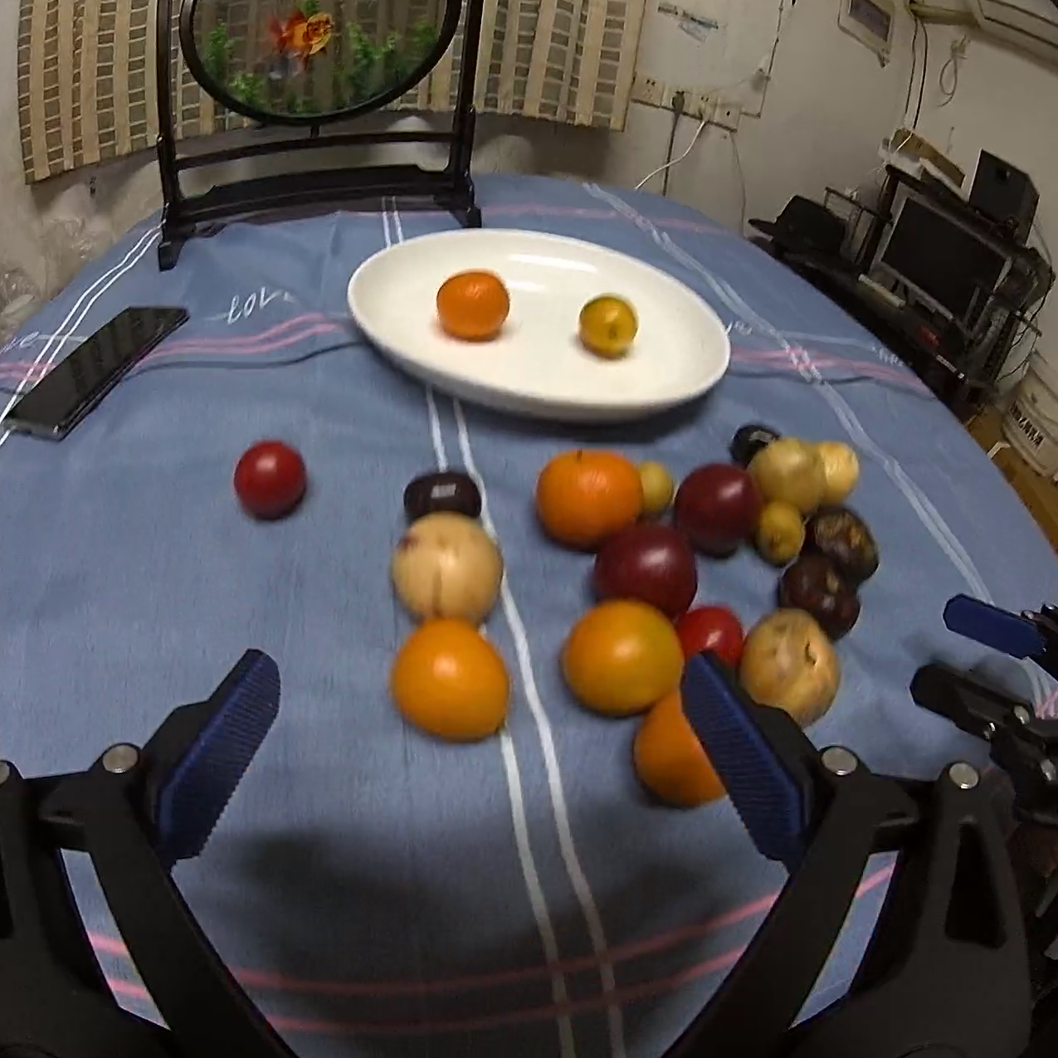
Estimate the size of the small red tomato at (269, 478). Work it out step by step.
True size ~ 3.3 cm
Edge pixels: (269, 441), (269, 519)
Size in the image = 519 - 441 = 78 px
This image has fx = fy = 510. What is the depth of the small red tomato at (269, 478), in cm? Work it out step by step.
Distance from the camera = focal length * true size / size in the image = 510 * 3.3 / 78 = 21.6 cm
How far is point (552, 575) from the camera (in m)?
0.204
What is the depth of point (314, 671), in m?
0.165
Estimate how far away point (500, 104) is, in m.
0.880
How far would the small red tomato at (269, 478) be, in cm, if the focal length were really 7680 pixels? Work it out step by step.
Distance from the camera = focal length * true size / size in the image = 7680 * 3.3 / 78 = 324.9 cm
